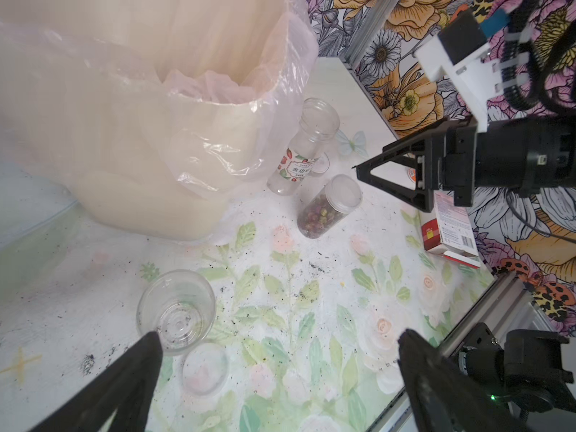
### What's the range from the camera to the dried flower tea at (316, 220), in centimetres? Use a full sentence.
The distance from the camera to the dried flower tea at (316, 220) is 39.7cm.

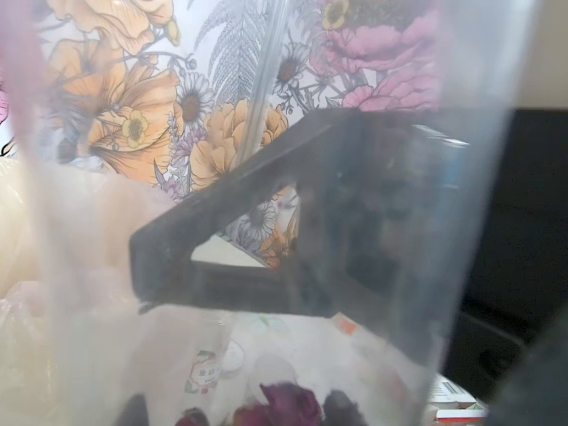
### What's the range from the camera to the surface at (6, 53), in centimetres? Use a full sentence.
The distance from the camera to the surface at (6, 53) is 31.9cm.

